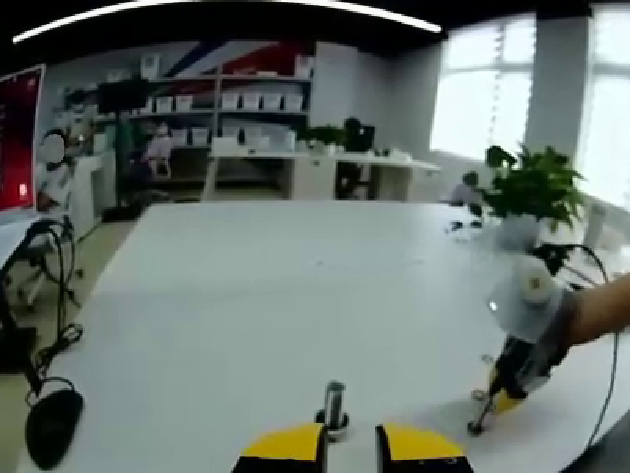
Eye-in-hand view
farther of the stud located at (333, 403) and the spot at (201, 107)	The spot at (201, 107).
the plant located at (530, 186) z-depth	868 millimeters.
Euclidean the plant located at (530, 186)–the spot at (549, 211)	108 millimeters.
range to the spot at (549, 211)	867 millimeters.
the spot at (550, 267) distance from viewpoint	840 millimeters.
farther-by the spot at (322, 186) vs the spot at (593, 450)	3099 millimeters.
